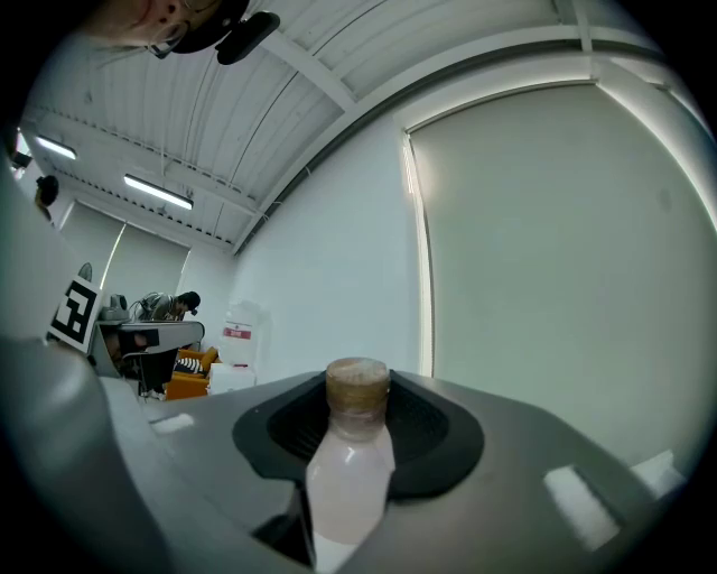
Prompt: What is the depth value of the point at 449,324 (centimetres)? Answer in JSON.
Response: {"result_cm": 53.3}

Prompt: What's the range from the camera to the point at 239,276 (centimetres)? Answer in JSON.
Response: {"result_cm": 258.1}

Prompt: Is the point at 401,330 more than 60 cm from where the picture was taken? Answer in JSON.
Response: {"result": false}

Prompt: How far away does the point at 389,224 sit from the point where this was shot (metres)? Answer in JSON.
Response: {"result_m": 0.595}

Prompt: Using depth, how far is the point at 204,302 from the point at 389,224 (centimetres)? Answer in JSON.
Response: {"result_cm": 406.5}

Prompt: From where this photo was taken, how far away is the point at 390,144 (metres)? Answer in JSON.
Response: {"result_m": 0.767}

